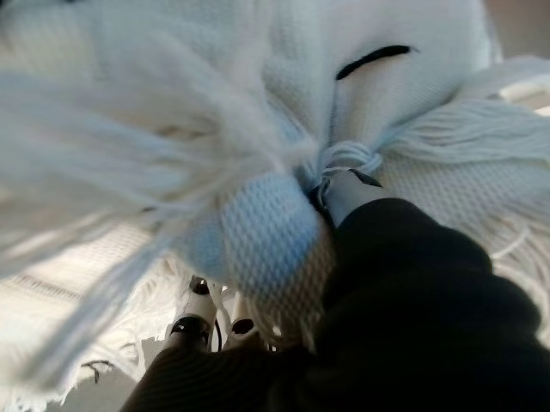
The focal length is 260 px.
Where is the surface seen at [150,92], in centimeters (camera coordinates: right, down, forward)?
(-4.2, -4.2, 9.2)

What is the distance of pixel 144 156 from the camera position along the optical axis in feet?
0.306

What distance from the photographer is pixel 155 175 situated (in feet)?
0.309

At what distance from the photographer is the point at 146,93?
9.2 centimetres

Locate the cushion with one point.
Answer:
(259, 86)

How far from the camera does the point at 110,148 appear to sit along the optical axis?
0.304 ft

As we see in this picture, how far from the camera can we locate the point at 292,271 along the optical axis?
0.077m

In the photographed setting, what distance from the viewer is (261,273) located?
0.258 feet

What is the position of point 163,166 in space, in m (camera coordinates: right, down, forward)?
(-0.039, -0.016, 0.094)

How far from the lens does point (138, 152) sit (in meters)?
0.093

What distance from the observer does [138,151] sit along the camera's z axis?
9.3 centimetres
